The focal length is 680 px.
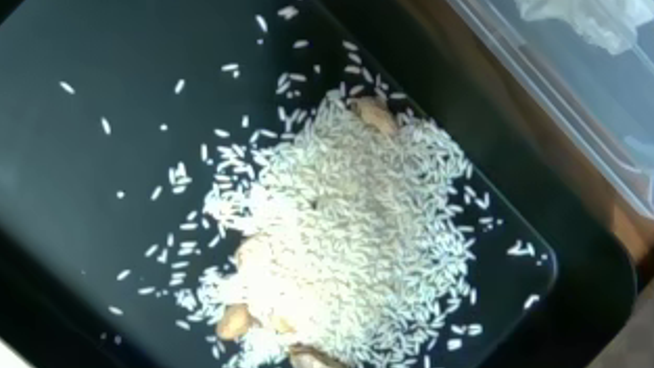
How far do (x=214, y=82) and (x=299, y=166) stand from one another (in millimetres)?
50

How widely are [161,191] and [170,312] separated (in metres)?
0.05

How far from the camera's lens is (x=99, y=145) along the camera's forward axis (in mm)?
268

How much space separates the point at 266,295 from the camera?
0.29m

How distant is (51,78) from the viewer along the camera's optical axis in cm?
26.2

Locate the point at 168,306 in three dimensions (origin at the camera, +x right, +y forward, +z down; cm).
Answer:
(-6.7, 27.9, 5.1)

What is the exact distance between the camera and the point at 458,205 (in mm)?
306

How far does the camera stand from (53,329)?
0.27 metres

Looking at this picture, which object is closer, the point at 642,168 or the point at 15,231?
the point at 15,231

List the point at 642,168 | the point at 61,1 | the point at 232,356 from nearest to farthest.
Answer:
the point at 61,1
the point at 232,356
the point at 642,168

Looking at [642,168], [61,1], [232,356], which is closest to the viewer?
[61,1]

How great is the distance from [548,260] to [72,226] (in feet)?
0.69

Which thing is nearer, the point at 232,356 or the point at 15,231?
the point at 15,231

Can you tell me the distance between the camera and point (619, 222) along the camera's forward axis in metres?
0.33

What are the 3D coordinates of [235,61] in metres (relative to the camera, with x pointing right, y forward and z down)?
(-0.039, 0.279, -0.050)

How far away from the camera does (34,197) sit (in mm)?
263

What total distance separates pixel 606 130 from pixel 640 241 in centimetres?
5.6

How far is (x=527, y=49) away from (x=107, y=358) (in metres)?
0.22

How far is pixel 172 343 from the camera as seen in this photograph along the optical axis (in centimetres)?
28.1

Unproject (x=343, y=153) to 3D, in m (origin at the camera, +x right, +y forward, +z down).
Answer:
(0.006, 0.291, -0.013)

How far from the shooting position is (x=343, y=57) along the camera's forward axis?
0.29 meters

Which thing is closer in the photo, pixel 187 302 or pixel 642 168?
pixel 187 302

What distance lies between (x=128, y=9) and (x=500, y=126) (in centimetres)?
16.0
